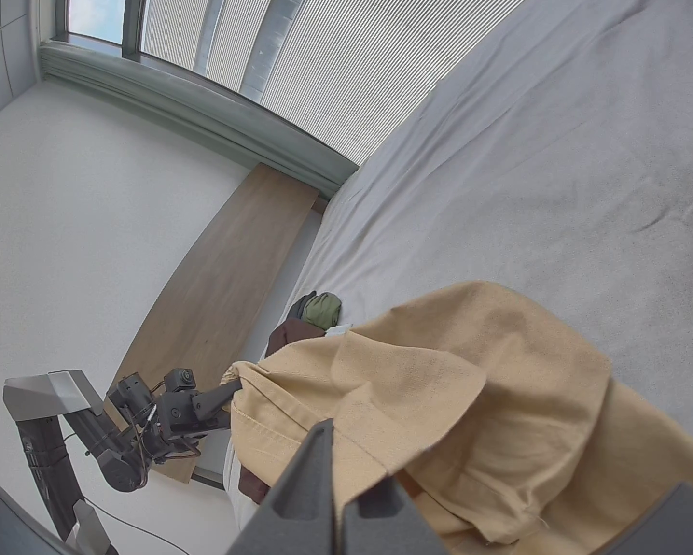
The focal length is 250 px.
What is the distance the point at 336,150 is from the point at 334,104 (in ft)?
0.826

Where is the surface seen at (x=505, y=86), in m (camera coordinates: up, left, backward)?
(0.358, -0.299, -0.356)

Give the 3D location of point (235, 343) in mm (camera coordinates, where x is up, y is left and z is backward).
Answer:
(-252, 430, -896)

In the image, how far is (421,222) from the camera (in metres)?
0.401

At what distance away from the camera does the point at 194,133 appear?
118.6 cm

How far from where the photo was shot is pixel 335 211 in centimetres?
114.9

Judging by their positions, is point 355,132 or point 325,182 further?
point 325,182

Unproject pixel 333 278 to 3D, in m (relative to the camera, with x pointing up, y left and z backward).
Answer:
(-0.003, 0.034, -0.655)

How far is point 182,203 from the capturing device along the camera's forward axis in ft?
3.519

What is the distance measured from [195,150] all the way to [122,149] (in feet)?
1.379

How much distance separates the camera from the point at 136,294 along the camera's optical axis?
32.25 inches

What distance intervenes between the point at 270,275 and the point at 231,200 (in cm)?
44.4

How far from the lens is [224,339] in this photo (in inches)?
34.72

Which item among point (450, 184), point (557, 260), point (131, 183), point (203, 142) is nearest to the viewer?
point (557, 260)

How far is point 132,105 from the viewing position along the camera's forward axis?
1015 mm

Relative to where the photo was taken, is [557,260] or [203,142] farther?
[203,142]

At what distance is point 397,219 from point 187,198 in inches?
44.01

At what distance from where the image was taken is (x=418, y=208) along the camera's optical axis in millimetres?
437

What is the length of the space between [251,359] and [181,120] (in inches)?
52.55

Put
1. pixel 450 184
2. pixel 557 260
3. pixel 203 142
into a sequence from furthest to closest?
1. pixel 203 142
2. pixel 450 184
3. pixel 557 260

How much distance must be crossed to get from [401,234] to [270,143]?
3.471ft

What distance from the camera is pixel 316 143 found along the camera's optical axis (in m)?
1.202

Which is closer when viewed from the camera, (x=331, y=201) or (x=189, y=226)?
(x=189, y=226)
